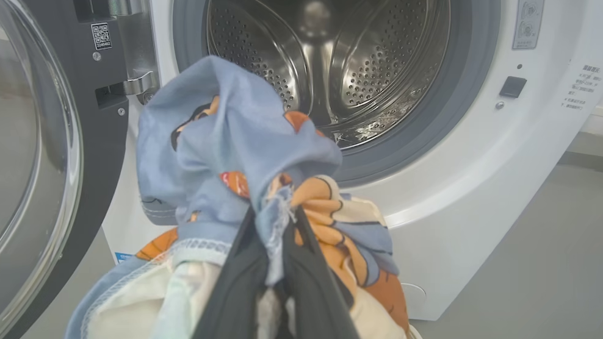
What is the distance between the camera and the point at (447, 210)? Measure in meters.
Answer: 0.410 m
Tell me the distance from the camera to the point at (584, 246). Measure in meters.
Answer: 0.840 m
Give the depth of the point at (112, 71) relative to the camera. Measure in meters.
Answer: 0.250 m
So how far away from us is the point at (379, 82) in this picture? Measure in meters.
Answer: 0.613 m
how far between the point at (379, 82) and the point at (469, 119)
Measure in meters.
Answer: 0.289 m
